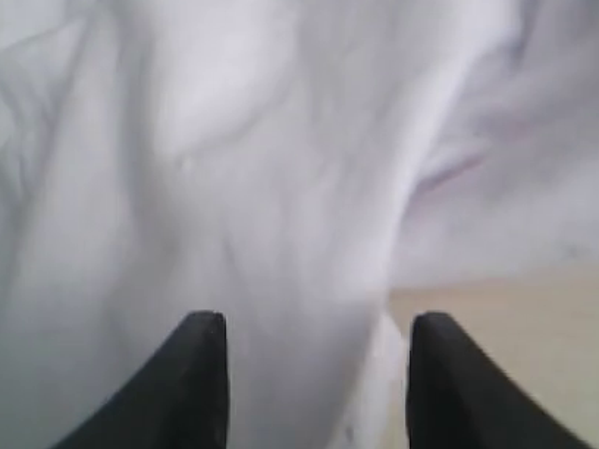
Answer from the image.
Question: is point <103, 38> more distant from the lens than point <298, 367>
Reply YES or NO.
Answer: YES

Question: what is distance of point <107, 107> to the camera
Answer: Around 24.2 centimetres.

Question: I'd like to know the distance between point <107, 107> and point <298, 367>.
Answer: The distance is about 11.1 centimetres.

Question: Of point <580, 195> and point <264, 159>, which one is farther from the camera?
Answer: Point <264, 159>, it's more distant.

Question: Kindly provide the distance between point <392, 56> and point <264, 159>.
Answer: Approximately 4.7 centimetres.

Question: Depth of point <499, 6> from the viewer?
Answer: Close to 18.6 centimetres.

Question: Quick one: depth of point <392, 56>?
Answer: 19.7 centimetres from the camera.

